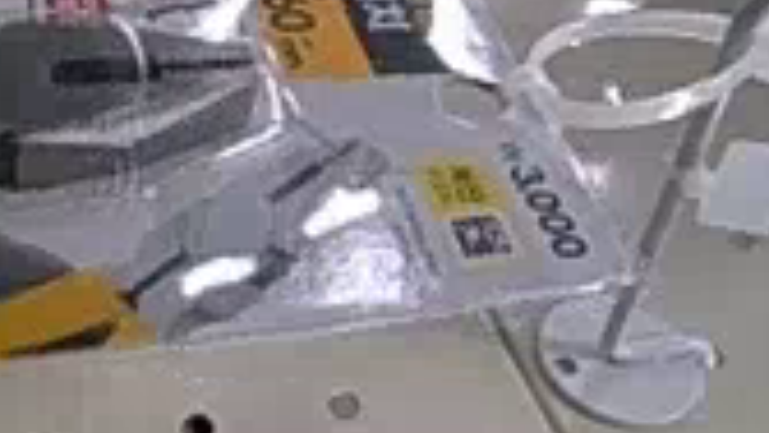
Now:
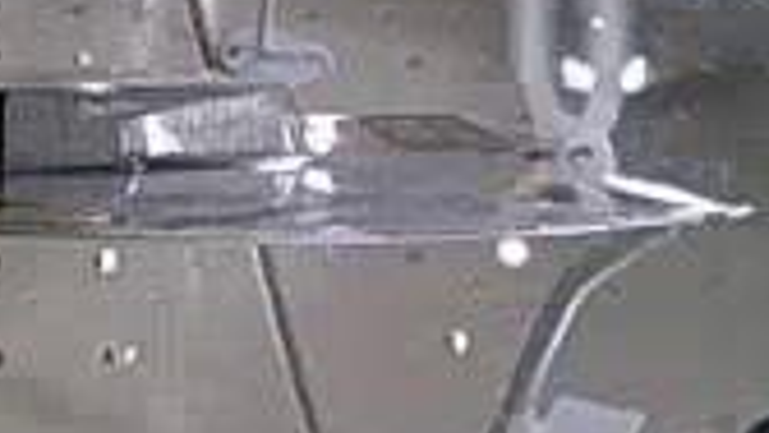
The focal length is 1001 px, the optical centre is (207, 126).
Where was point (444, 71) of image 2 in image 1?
out of view
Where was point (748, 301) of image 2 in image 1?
out of view
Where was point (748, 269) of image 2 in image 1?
out of view
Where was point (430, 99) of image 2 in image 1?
out of view
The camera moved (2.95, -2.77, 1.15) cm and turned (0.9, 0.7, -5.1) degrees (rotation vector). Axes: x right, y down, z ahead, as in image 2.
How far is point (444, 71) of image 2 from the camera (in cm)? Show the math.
In image 1: out of view, so can't triangulate
Depth by eye ≈ 33.5 cm
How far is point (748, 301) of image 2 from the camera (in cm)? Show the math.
In image 1: out of view, so can't triangulate
Depth by eye ≈ 26.6 cm
